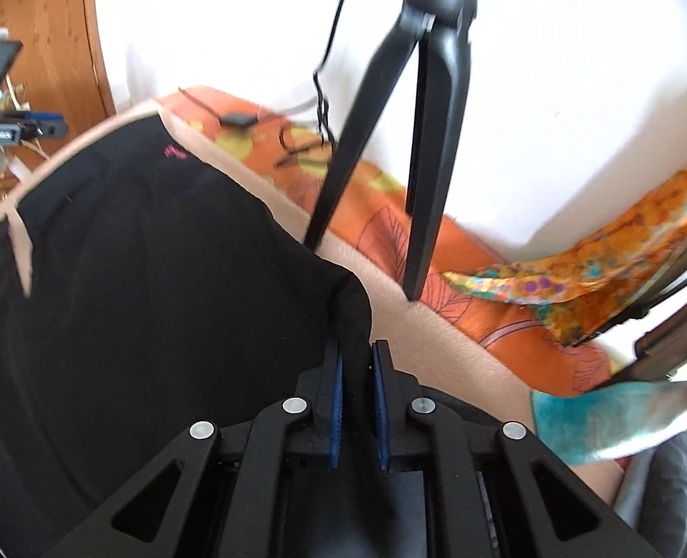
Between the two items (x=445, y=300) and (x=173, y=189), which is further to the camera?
(x=173, y=189)

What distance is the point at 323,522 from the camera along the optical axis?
109 mm

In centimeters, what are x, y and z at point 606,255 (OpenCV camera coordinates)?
(16.3, -1.3, 13.2)

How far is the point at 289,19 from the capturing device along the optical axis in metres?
0.219

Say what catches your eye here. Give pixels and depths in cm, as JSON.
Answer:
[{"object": "blanket", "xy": [429, 325], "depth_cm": 18.6}, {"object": "pants", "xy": [157, 281], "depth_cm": 17.1}]

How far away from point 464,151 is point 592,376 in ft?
0.688

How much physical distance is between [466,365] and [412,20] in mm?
187

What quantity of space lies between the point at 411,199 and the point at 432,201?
0.072 m

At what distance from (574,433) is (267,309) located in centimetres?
19.9

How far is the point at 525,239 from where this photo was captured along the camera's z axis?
0.673ft

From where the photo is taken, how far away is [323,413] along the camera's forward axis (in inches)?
3.07

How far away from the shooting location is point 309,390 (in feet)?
0.297

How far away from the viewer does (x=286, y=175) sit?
25.7 centimetres

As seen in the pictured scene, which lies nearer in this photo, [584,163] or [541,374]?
[584,163]

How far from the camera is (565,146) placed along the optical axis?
139 mm

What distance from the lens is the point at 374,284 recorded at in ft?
0.652

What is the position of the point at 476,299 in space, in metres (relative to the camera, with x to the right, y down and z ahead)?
(0.095, 0.015, 0.199)
